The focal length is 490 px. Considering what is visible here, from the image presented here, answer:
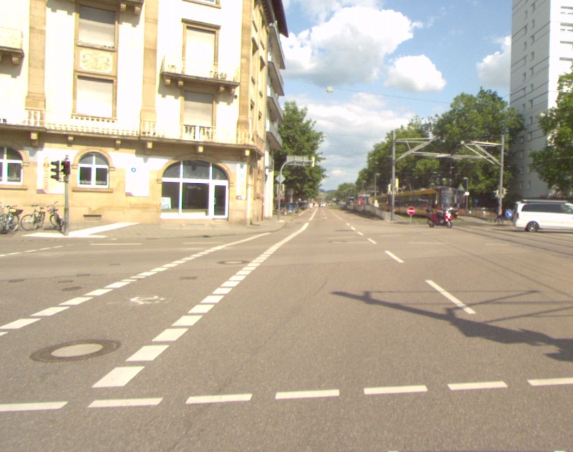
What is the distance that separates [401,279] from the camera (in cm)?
1073

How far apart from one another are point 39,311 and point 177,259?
621 cm

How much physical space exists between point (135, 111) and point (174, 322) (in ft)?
75.8

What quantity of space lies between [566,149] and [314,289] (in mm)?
61910

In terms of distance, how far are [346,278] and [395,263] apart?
2.89 meters

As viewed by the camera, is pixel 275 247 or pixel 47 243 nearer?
pixel 275 247

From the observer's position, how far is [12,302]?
9265mm

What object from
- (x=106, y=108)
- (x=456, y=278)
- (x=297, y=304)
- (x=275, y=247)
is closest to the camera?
(x=297, y=304)

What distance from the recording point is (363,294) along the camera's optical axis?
8846 millimetres

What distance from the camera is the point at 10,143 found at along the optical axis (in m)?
26.7

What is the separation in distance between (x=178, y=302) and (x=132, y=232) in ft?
62.6

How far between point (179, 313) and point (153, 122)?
21998 mm

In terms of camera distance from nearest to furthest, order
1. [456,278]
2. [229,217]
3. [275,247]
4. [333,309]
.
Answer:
[333,309]
[456,278]
[275,247]
[229,217]

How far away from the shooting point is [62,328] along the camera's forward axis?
7360 mm

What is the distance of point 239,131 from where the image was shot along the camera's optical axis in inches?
1189

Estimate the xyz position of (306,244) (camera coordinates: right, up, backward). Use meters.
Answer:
(0.94, -0.70, -19.27)

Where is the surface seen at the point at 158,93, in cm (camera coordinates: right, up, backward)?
(-653, 722, -2870)

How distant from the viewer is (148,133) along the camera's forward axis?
28.2 meters

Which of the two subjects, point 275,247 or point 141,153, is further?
point 141,153

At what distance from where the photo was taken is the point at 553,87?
69222 millimetres

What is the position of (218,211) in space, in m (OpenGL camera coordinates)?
(-4.06, 1.01, -34.35)

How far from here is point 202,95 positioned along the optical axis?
2960cm

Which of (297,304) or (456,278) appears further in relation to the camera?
(456,278)
